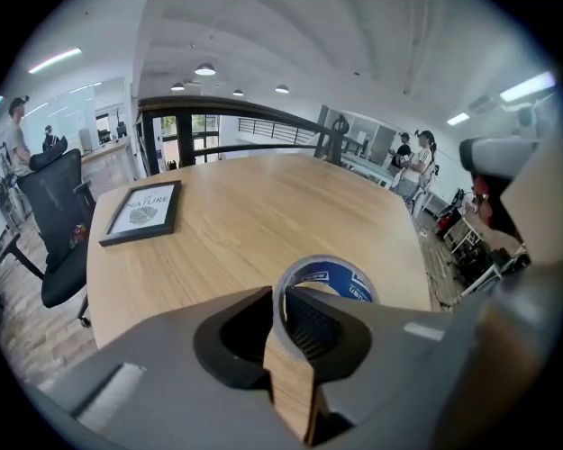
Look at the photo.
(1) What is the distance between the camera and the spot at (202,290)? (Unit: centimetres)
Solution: approximately 16 centimetres
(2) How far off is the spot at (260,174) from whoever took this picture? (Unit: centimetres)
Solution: approximately 48 centimetres
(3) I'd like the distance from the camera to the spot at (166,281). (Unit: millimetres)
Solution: approximately 150 millimetres
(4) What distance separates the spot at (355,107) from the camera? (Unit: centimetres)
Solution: approximately 398 centimetres
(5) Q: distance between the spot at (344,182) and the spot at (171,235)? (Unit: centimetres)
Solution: approximately 70 centimetres
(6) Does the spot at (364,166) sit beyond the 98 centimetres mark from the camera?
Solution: yes
